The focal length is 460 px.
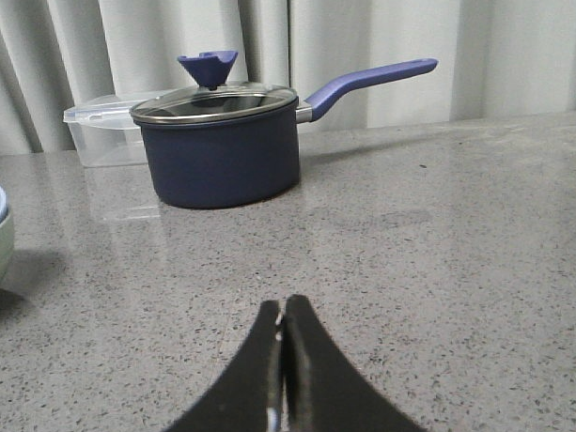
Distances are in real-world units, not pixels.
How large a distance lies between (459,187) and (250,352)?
39.4 cm

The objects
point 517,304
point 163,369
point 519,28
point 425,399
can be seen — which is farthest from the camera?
point 519,28

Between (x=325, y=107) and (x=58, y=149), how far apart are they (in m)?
0.48

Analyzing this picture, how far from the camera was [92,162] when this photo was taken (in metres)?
0.61

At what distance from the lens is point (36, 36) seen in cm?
67.7

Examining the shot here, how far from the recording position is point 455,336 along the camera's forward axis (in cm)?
24.8

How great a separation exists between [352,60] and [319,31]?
0.06m

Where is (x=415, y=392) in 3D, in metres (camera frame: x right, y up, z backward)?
(0.058, -0.081, -0.216)

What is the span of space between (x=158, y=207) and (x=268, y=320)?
0.38 metres

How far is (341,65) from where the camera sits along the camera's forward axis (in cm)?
65.4

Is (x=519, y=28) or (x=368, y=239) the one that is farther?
(x=519, y=28)

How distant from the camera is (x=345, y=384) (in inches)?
2.98

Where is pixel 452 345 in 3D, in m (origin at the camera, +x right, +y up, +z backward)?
(0.085, -0.067, -0.243)

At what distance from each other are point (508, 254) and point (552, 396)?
13.0cm

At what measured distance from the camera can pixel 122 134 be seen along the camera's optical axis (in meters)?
0.59

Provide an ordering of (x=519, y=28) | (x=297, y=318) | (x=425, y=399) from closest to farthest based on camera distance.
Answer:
(x=297, y=318), (x=425, y=399), (x=519, y=28)

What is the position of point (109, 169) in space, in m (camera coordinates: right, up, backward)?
(-0.233, 0.061, -0.601)

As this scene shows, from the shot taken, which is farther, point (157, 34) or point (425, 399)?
point (157, 34)

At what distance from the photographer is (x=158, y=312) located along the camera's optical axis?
293 millimetres

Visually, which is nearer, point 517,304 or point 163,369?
point 163,369

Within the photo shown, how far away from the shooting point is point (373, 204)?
1.376ft

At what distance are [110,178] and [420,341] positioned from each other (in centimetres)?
44.3

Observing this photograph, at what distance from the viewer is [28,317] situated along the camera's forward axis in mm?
300
